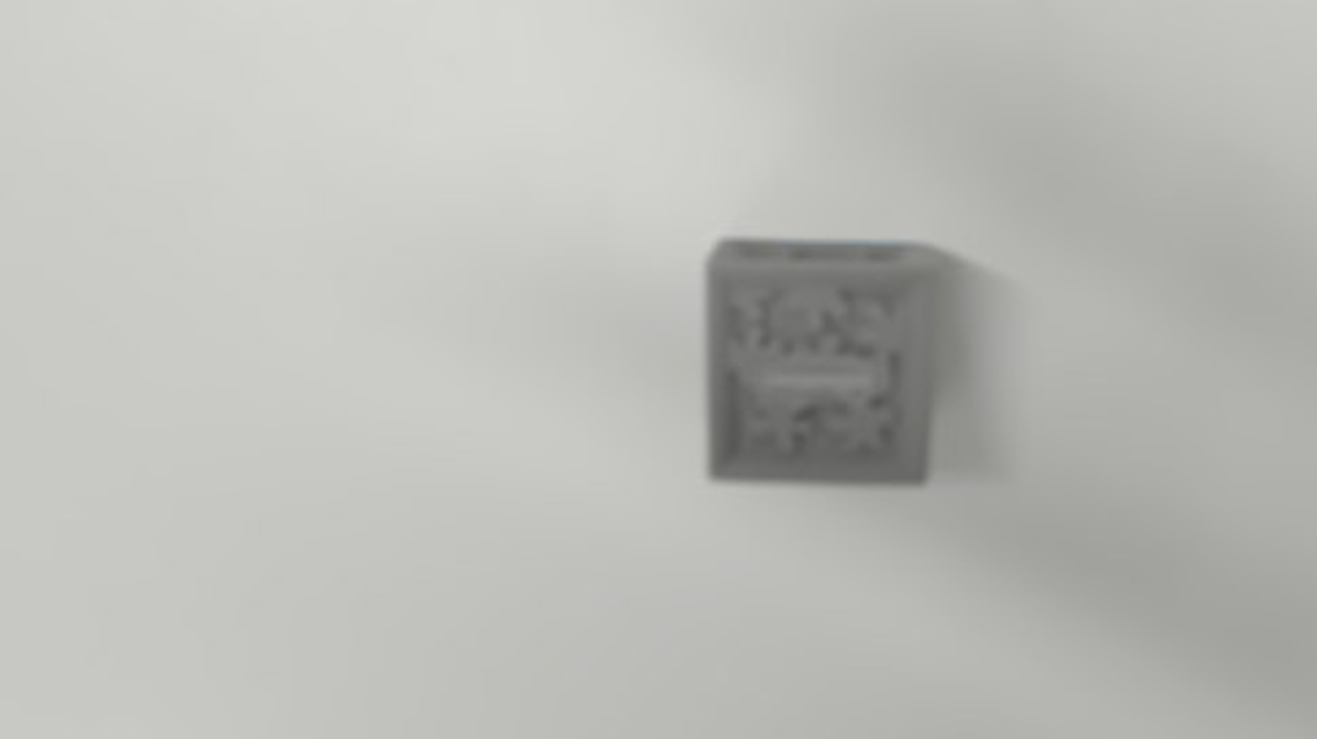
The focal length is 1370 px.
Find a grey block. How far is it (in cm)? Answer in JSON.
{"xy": [818, 327], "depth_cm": 33.0}
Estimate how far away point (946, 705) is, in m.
0.414
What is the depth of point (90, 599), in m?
0.408
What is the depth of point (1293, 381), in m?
0.386
